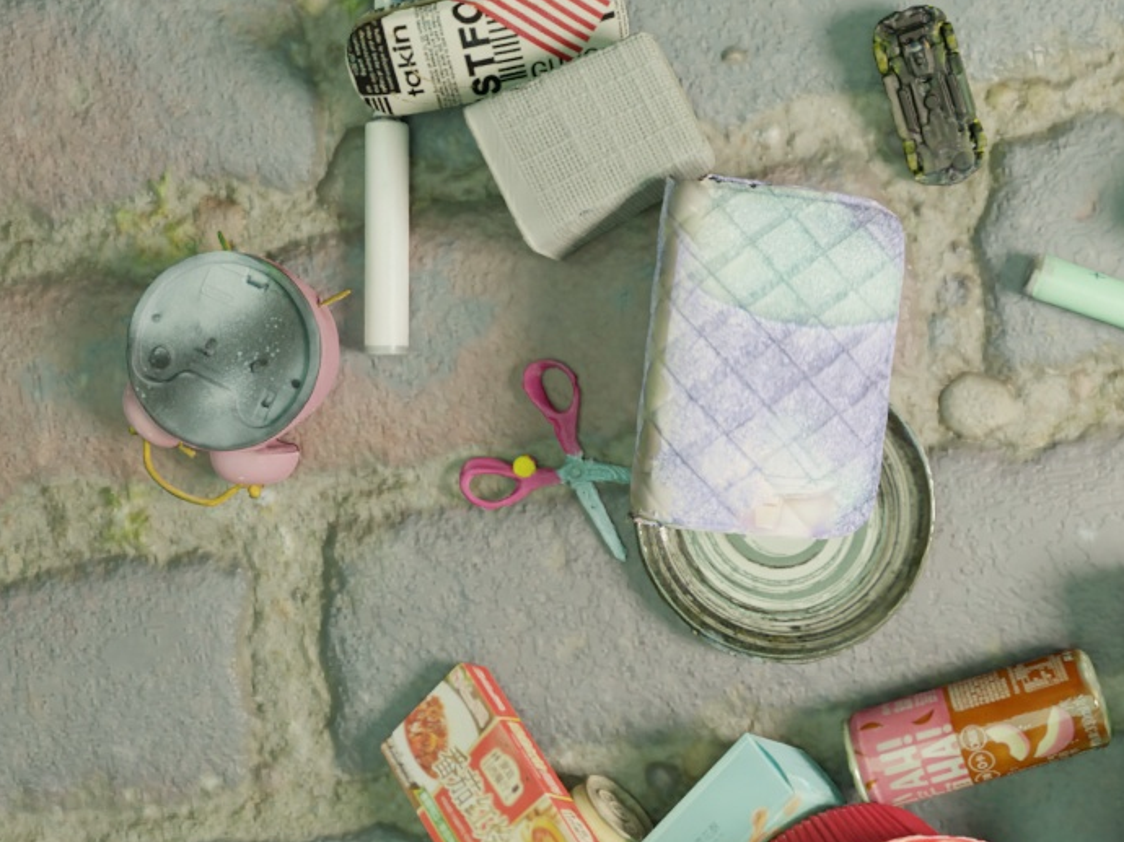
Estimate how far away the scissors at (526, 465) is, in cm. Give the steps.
Edges: (458, 487), (626, 550)
Real size across the line of sight ≈ 10.8 cm
Size in pixels = √((626 - 458)² + (550 - 487)²) = 179 px
Focal length ≈ 1490 px
Depth = focal length × real size / size in pixels = 1490 × 10.8 / 179 = 89.9 cm
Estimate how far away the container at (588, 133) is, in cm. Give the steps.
Edges: (497, 188), (687, 97)
Real size across the line of sight ≈ 12.1 cm
Size in pixels = √((687 - 497)² + (188 - 97)²) = 211 px
Depth = focal length × real size / size in pixels = 1490 × 12.1 / 211 = 85.4 cm
